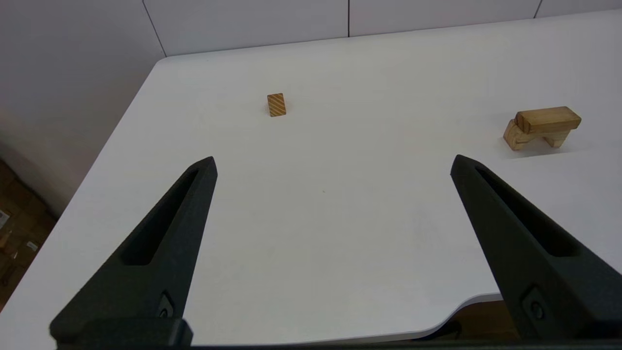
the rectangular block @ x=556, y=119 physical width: 3.0 centimetres.
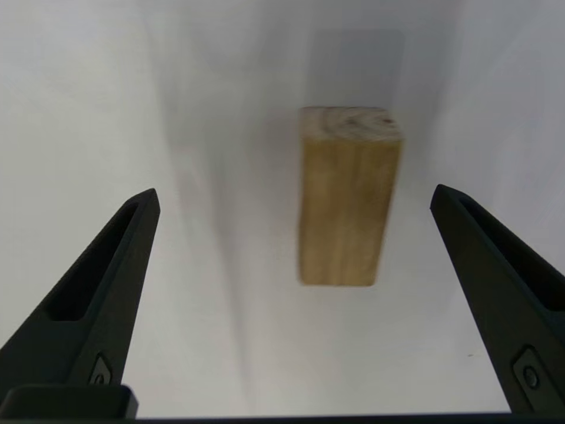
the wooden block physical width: 2.7 centimetres.
